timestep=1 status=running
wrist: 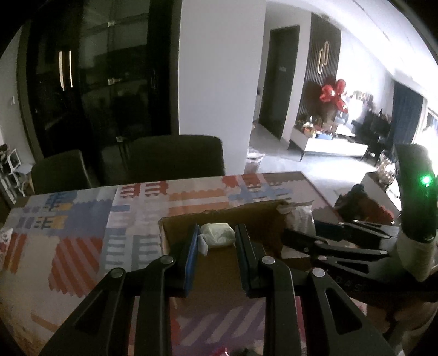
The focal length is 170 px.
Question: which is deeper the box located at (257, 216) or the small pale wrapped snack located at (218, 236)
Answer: box

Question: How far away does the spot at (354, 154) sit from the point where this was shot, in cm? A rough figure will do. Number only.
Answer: 239

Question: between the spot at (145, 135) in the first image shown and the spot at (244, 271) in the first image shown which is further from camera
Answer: spot at (145, 135) in the first image shown

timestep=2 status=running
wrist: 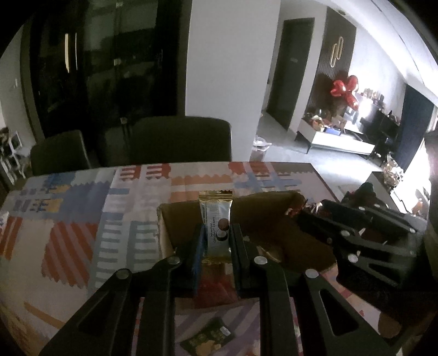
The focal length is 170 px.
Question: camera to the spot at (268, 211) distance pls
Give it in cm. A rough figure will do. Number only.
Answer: 29

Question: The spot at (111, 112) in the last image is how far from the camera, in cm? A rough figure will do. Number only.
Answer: 108

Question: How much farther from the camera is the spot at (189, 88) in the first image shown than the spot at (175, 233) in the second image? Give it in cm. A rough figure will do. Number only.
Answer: 75

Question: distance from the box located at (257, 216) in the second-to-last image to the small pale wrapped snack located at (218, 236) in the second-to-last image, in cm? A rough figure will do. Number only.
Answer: 20

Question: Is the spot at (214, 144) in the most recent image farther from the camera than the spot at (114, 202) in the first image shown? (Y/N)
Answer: Y.

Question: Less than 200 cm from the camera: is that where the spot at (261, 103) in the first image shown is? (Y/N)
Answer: N.

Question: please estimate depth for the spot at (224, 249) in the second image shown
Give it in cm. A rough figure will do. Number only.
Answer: 12

